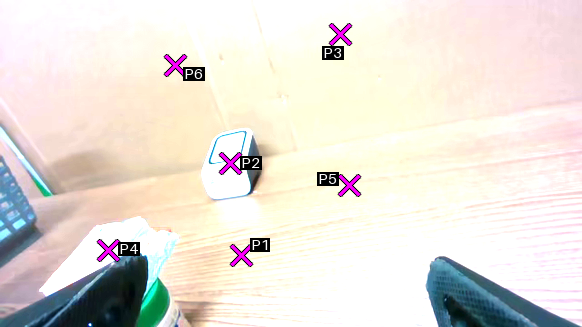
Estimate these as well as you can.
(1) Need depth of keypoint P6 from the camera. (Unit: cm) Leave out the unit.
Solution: 62.9
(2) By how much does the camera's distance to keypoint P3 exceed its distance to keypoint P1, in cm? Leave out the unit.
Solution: 13.5
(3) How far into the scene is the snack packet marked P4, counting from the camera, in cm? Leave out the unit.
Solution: 24.4
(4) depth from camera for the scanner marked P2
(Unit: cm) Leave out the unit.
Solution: 53.1
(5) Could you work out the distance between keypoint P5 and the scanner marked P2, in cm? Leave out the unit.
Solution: 21.3
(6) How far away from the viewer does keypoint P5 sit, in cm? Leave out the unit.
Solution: 47.4
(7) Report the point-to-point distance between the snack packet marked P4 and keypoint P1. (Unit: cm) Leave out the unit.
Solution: 18.3
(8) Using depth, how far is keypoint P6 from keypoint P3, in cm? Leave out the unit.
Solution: 35.0
